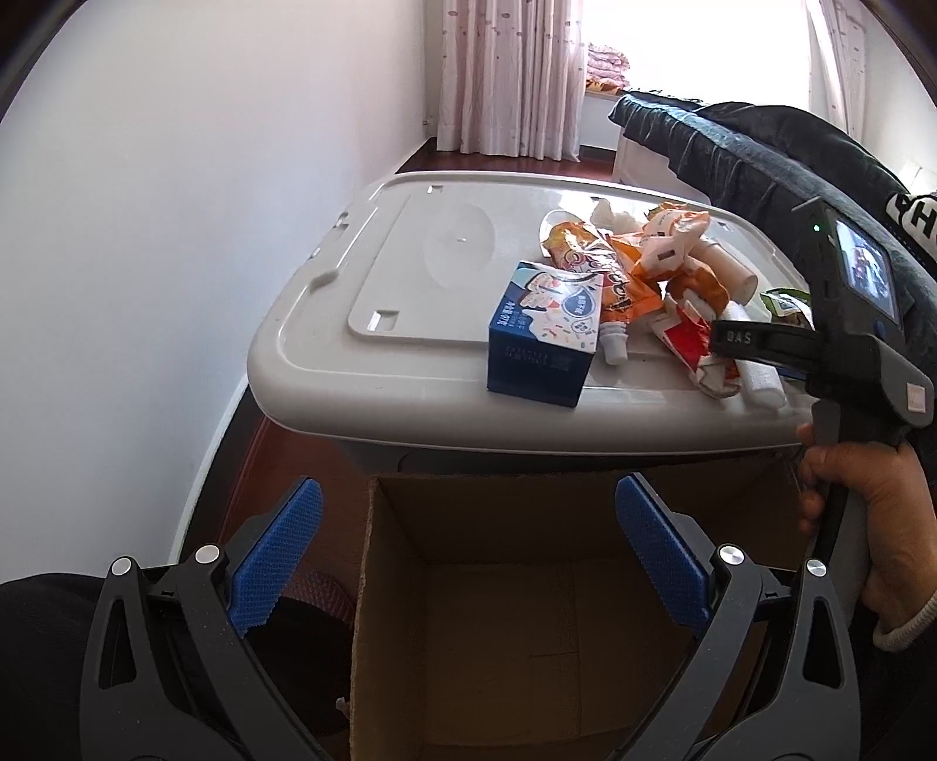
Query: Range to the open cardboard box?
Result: 39.8 cm
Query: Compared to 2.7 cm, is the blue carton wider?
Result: yes
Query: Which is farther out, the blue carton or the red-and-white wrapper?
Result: the red-and-white wrapper
